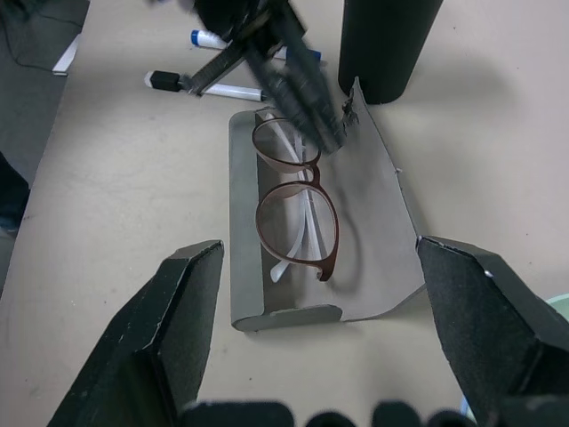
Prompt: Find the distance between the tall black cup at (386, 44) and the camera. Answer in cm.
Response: 23.6 centimeters.

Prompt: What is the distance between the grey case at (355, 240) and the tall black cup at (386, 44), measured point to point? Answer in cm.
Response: 13.7 centimeters.

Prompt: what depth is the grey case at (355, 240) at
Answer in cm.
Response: 21.2 centimeters.

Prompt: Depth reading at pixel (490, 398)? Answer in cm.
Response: 7.0 centimeters.

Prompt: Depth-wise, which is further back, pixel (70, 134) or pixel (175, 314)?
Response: Pixel (70, 134).

